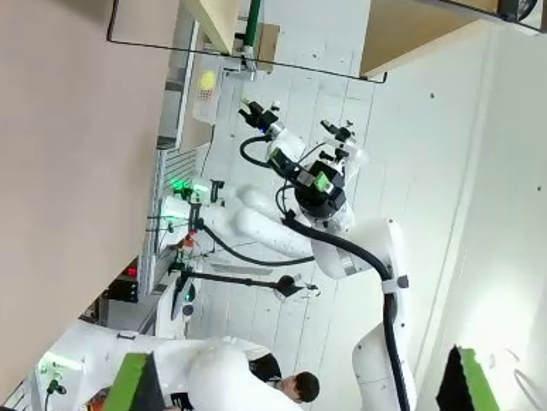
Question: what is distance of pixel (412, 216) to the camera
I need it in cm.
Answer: 393.7 cm

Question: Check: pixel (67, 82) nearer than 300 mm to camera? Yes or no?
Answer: No

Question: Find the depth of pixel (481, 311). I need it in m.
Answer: 3.195 m

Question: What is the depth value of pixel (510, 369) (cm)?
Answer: 264.7 cm

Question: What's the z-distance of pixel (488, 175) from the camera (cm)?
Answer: 358.1 cm

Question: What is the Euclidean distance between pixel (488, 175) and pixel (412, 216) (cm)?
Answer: 69.5 cm

